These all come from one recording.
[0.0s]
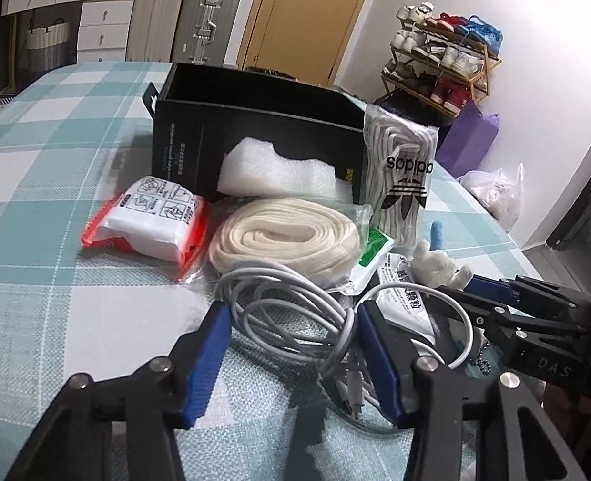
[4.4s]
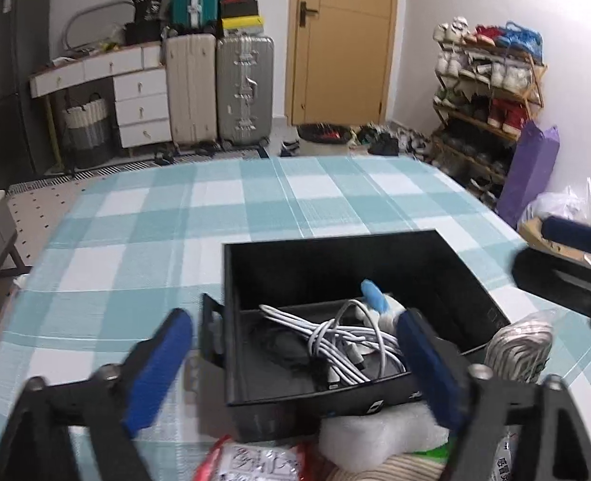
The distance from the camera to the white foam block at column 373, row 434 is 116 mm.
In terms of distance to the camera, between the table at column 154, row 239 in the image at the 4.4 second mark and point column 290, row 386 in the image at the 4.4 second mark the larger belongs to the table at column 154, row 239 in the image at the 4.4 second mark.
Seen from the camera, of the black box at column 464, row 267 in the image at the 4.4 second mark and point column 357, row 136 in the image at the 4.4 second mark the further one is point column 357, row 136 in the image at the 4.4 second mark.
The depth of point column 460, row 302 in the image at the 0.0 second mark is 163 mm.
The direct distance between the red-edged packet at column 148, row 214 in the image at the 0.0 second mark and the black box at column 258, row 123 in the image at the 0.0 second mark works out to 84 mm.
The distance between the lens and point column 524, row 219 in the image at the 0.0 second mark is 1150 mm.
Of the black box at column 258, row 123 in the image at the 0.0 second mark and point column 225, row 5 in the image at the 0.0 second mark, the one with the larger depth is point column 225, row 5 in the image at the 0.0 second mark.
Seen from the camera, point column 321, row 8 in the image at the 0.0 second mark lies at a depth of 1886 mm.
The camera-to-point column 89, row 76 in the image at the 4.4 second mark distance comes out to 1232 mm.
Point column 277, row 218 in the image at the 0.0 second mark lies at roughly 159 mm from the camera.
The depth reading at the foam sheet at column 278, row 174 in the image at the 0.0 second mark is 167 mm.
